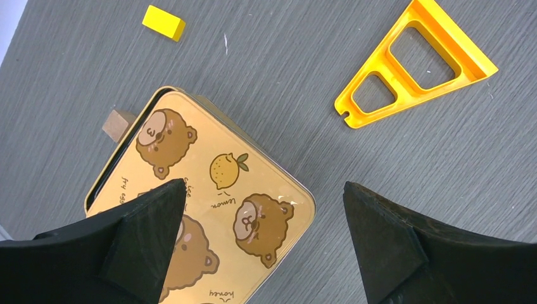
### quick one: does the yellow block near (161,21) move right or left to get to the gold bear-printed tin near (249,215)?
Right

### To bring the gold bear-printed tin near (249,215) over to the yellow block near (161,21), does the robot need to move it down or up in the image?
Up

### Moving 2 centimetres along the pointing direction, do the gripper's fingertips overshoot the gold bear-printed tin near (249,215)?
No

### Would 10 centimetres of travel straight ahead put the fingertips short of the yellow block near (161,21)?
Yes

